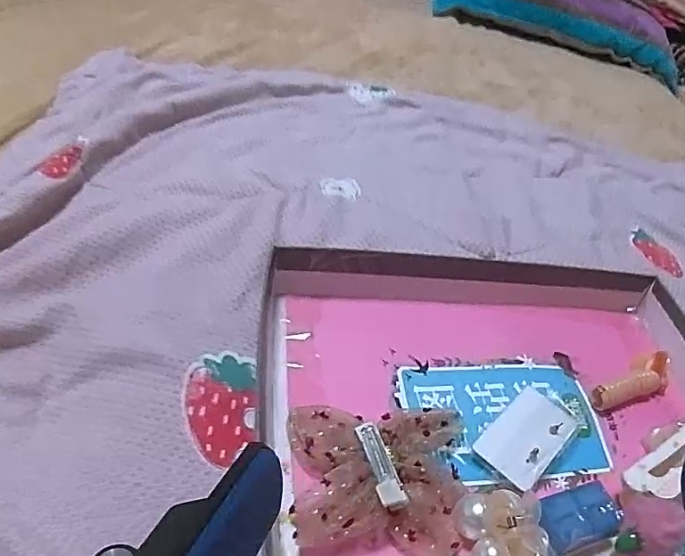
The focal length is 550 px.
The camera's distance to the point at [155, 202] comes out to 0.406 m.
In camera coordinates, the point at [236, 380] has a depth of 0.309 m.
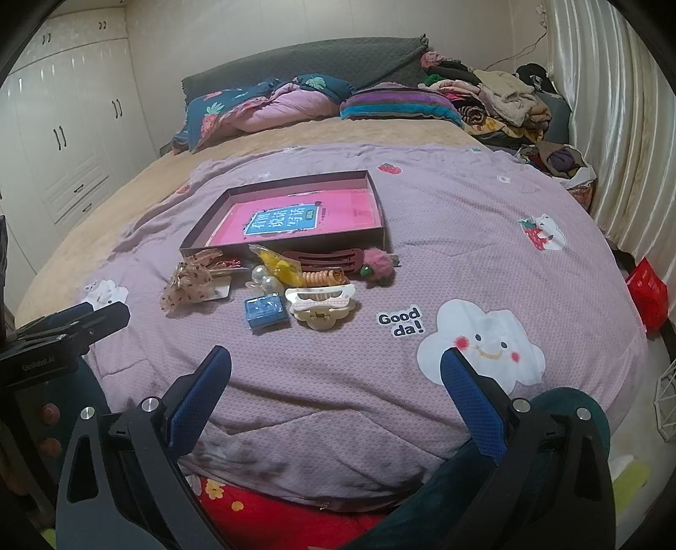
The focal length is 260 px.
The camera's distance to the point at [166, 336] comes out to 0.275 m.
In camera coordinates, the point at [328, 119] has a depth of 1.241 m.
